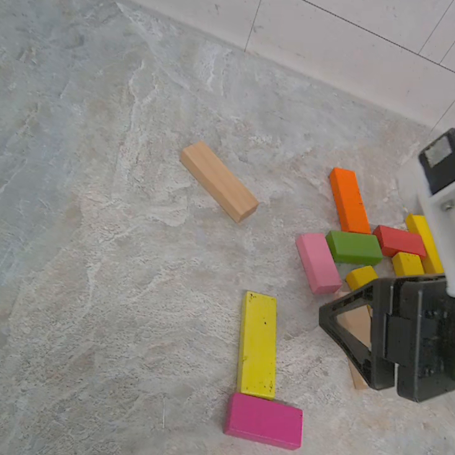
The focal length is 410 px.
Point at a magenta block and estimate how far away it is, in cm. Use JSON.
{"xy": [265, 421], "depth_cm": 31.2}
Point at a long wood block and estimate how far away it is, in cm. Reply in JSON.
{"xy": [199, 157], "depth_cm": 40.6}
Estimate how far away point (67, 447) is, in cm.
26.8
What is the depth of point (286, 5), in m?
0.527
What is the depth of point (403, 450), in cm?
35.5
